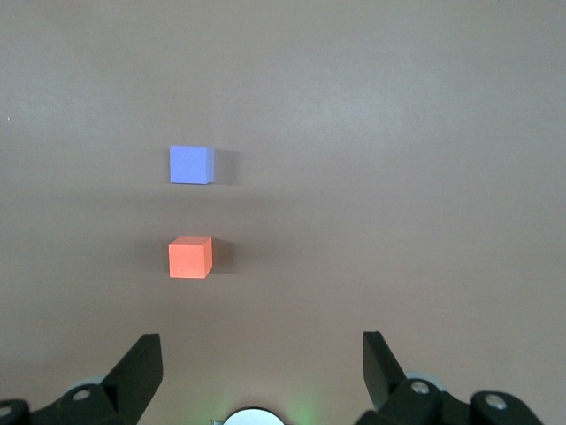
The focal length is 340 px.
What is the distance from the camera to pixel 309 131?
0.606 m

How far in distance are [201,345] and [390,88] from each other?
611 mm

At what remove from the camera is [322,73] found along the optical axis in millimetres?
585

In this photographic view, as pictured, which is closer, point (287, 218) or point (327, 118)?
point (327, 118)

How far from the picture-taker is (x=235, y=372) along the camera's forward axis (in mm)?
708

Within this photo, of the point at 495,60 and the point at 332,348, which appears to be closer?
the point at 495,60

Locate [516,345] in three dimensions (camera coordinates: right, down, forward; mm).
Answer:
(460, 263, 676)

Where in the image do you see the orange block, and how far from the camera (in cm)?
[190,258], 59.5 cm

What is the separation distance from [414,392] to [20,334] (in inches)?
34.12

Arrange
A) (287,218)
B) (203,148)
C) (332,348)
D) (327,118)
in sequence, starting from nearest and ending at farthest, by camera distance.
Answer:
(203,148), (327,118), (287,218), (332,348)

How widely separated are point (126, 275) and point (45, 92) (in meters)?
0.364

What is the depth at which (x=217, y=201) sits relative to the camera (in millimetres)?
636

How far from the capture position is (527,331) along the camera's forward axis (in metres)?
0.669

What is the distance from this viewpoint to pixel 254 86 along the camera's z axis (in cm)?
59.3

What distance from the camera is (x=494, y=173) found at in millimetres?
610

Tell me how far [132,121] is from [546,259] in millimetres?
809

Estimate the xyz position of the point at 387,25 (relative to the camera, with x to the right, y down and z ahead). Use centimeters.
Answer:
(17.1, -31.5, 56.7)

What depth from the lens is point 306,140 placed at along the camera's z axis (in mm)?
609

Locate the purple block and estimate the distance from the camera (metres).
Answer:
[192,165], 0.559 metres
